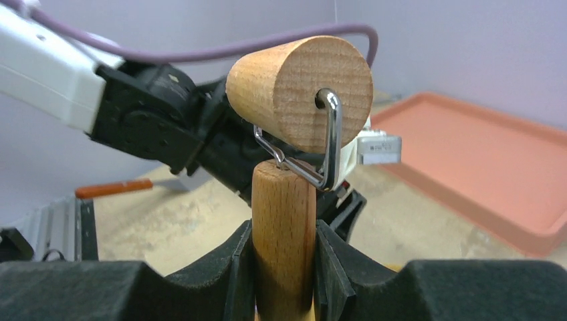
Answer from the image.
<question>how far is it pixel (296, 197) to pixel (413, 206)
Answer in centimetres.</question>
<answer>My estimate is 38.7 centimetres.</answer>
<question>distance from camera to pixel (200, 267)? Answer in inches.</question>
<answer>3.0 inches.</answer>
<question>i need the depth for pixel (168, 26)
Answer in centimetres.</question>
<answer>Estimated at 57.3 centimetres.</answer>
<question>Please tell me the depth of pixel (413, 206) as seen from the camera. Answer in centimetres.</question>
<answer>Approximately 43.5 centimetres.</answer>
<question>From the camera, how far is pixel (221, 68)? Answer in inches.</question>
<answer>It's 26.3 inches away.</answer>
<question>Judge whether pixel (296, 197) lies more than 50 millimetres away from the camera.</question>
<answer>Yes</answer>
